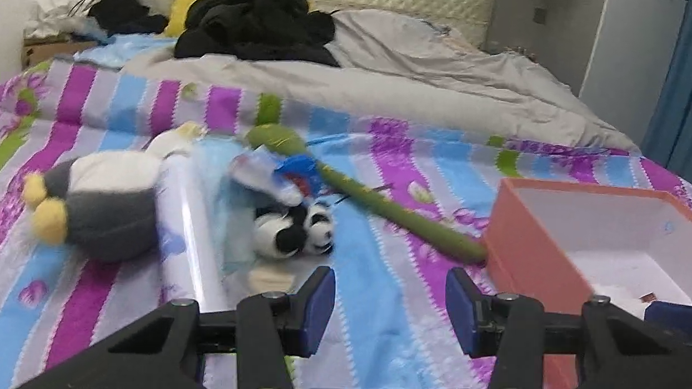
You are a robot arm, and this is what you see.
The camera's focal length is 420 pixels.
How big is the small panda plush located at (285, 231) along its longest side?
A: 9.5 cm B: 5.3 cm
Answer: A
Do you think the small panda plush located at (285, 231) or the salmon-coloured box located at (643, 253) is closer to the camera?
A: the small panda plush B: the salmon-coloured box
Answer: A
Length of the straight line joining the small panda plush located at (285, 231) and the salmon-coloured box located at (643, 253)?
A: 60.0 cm B: 112.4 cm
Answer: A
